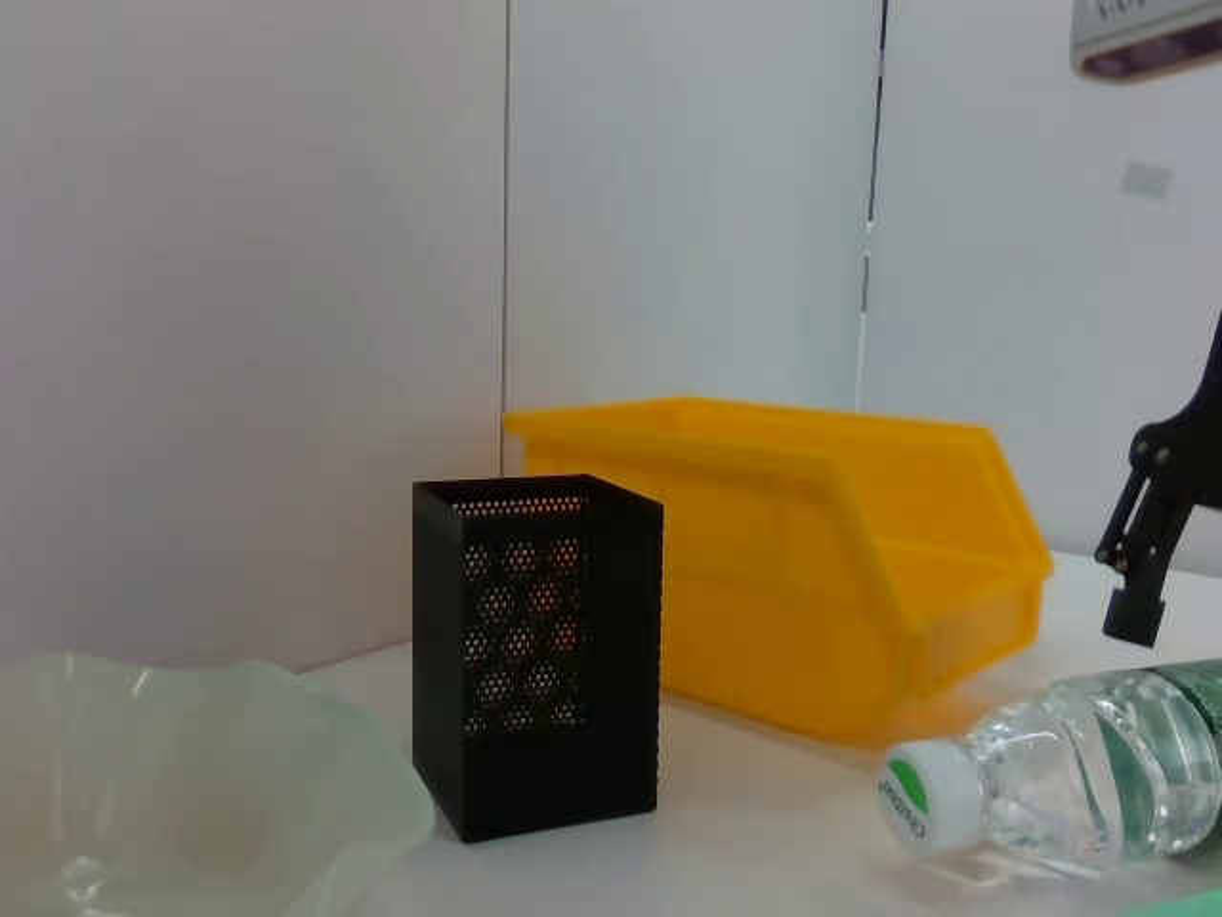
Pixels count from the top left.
Report the longest visible dimension of the pen holder.
Answer:
My estimate is 12.7 centimetres.
how wide the pen holder is?
Answer:
9.0 centimetres, roughly.
In this picture, how far from the camera is the trash can?
Answer:
I'd say 45.1 centimetres.
If I'm looking through this camera, how far away is the pen holder?
Answer:
It's about 37.7 centimetres away.
